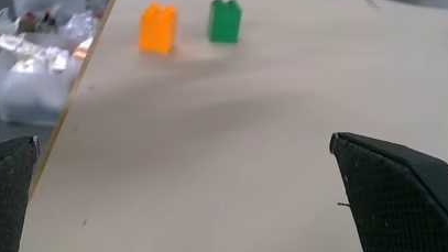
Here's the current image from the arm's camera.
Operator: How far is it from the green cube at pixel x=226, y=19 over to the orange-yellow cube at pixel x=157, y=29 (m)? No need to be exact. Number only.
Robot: 0.09
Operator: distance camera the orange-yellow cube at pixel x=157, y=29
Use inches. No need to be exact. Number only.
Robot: 17
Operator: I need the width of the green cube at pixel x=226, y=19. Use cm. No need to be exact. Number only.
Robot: 3
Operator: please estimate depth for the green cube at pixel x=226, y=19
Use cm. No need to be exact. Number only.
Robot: 48
